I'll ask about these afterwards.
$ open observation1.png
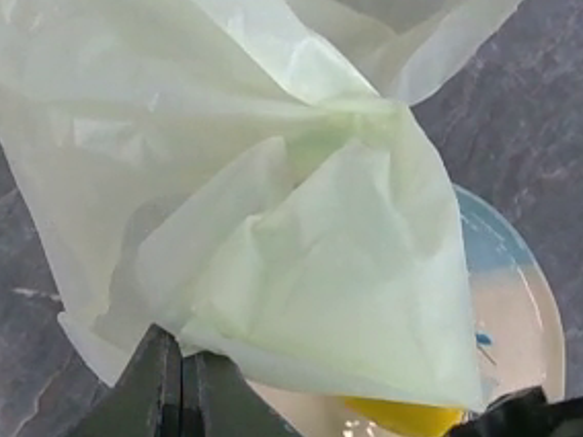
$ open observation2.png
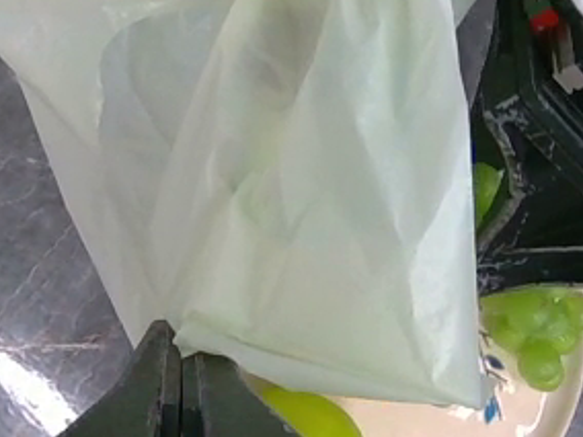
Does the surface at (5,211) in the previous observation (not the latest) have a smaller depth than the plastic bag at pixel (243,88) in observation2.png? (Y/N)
N

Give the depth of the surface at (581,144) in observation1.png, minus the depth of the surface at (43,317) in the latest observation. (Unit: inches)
5.3in

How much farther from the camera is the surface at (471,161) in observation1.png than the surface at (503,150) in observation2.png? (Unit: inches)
8.4in

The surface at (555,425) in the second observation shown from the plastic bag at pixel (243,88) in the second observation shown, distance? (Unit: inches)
12.9in

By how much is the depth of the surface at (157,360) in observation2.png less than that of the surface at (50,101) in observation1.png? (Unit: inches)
1.7in

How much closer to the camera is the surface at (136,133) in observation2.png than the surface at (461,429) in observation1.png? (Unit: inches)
5.2in

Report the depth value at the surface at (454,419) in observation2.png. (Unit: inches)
15.7in

